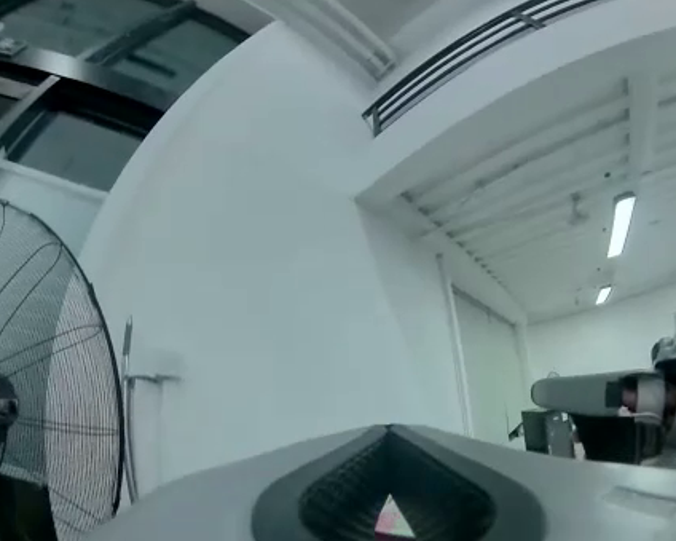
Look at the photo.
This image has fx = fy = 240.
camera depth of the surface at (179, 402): 25 in.
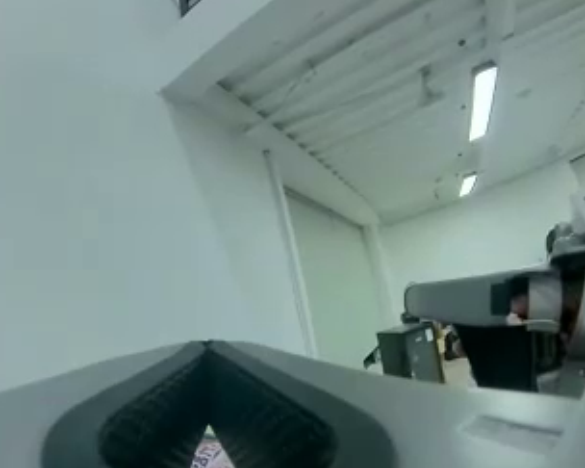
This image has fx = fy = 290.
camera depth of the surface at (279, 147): 99 in.
